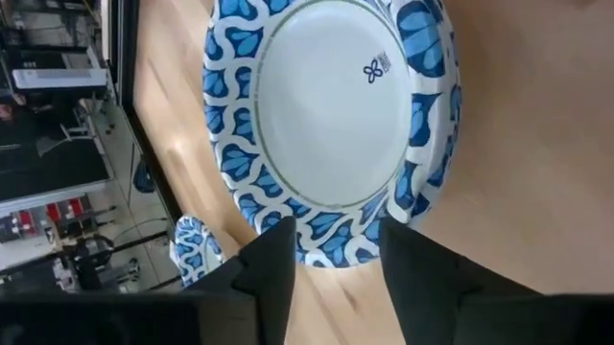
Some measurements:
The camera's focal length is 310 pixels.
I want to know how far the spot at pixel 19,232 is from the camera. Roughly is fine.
Approx. 271cm
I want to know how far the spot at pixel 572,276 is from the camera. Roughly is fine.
Approx. 14cm
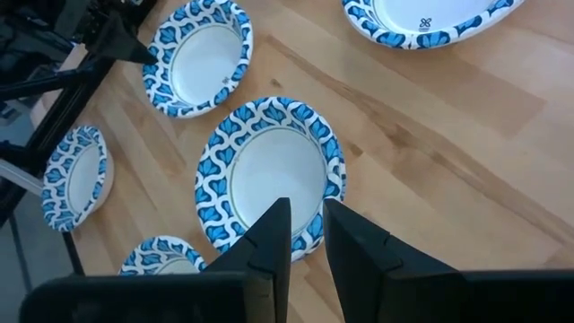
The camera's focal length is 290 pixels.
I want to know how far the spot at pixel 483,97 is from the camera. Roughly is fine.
Approx. 27cm
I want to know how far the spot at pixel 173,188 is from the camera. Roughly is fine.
Approx. 43cm
